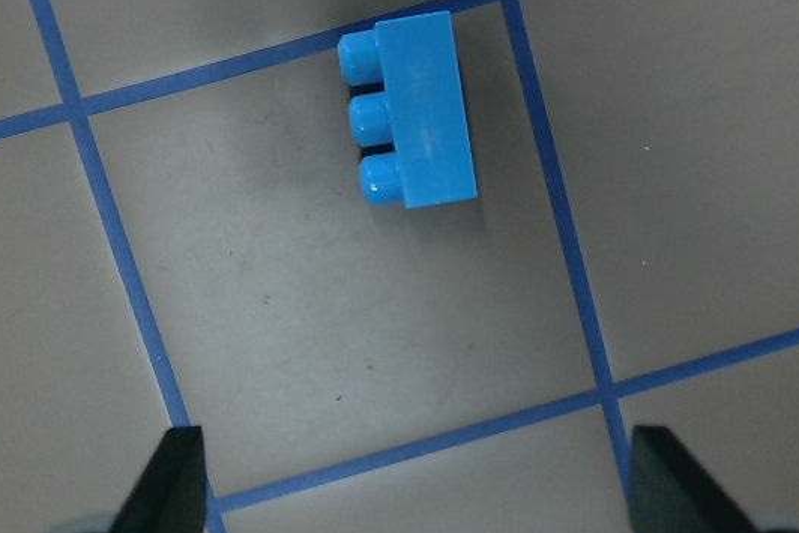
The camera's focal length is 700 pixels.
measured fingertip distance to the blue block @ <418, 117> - 0.212m
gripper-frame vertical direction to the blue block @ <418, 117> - up
